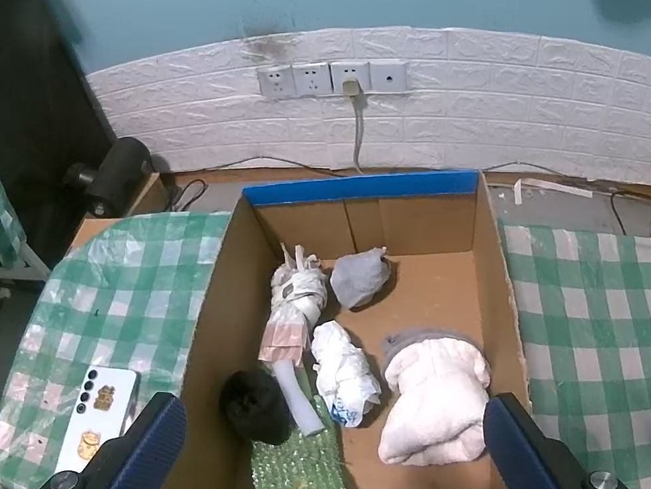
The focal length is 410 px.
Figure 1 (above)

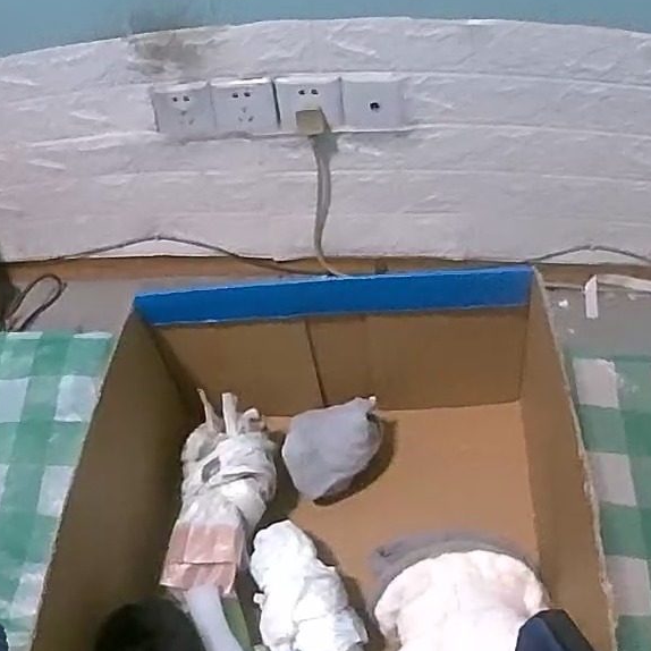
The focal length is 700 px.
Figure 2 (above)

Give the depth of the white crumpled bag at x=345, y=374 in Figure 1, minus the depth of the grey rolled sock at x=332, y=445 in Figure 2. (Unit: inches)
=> -2.5 in.
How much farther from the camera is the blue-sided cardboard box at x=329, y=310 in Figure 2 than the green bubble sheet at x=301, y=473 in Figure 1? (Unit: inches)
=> 2.9 in.
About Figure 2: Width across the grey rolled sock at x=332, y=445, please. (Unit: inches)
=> 2.3 in.
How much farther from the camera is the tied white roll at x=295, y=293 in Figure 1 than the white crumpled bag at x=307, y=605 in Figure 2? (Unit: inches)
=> 2.1 in.
